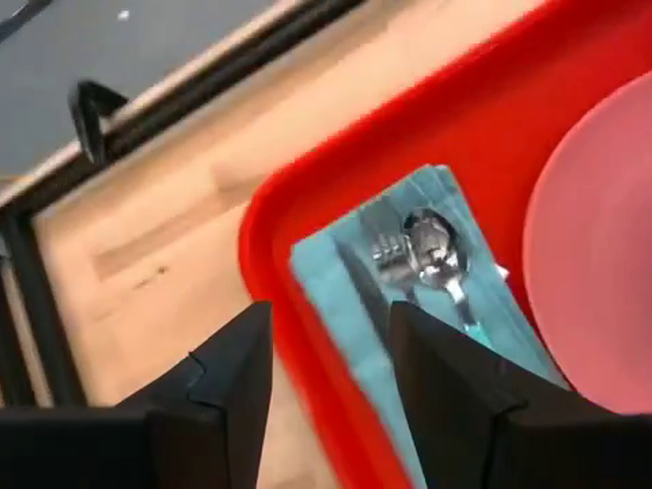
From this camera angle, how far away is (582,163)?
28.9 cm

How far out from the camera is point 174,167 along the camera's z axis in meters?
0.375

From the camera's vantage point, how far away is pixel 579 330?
283 millimetres

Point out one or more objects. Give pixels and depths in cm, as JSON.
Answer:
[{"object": "fork", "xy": [383, 250], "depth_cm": 31.7}, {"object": "spoon", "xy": [438, 250], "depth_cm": 31.0}, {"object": "towel", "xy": [508, 322], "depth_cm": 29.1}]

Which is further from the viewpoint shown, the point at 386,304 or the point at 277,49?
the point at 277,49

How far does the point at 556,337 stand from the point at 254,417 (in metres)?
0.261

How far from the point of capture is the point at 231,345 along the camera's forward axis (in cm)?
7.8

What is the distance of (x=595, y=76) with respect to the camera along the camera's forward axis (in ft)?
0.993

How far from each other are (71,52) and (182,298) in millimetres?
1565

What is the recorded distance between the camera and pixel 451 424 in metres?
0.075

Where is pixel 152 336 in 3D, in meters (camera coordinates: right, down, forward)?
(-0.148, 0.078, 0.365)

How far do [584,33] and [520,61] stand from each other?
4.3 centimetres

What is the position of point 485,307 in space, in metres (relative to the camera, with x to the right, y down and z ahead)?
(0.105, 0.042, 0.296)

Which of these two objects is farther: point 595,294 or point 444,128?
point 444,128

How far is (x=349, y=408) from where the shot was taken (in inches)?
12.50

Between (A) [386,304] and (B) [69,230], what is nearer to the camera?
(A) [386,304]

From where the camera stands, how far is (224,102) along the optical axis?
0.370 m

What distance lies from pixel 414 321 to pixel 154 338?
12.72 inches
